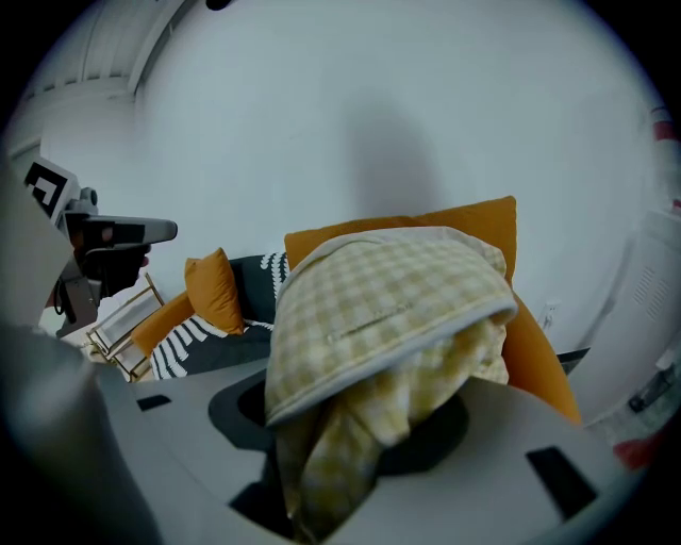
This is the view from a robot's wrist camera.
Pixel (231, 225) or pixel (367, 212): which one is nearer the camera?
pixel (367, 212)
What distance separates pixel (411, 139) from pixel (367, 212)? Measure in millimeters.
205
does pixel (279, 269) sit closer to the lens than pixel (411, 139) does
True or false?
False
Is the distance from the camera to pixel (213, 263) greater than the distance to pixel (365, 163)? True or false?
True
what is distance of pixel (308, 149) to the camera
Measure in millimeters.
378
